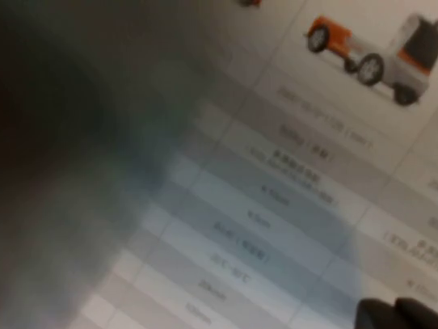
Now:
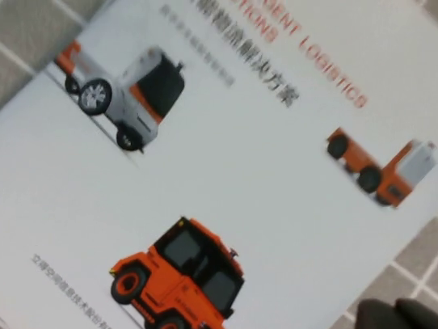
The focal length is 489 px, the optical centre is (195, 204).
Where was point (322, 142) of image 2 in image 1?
out of view
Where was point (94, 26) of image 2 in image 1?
out of view
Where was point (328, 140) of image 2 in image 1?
out of view
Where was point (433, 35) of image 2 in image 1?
out of view
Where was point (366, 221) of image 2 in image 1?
out of view
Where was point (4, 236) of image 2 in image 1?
out of view
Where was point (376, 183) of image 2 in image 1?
out of view
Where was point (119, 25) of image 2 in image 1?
out of view
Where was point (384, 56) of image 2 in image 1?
out of view
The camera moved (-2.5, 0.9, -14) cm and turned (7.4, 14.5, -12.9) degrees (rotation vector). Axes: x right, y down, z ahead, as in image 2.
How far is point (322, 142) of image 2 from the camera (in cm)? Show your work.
Same point in image 1: out of view, so can't triangulate
Estimated depth ≈ 29.1 cm
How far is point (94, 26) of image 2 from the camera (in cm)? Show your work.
Same point in image 1: out of view, so can't triangulate
Estimated depth ≈ 28.4 cm
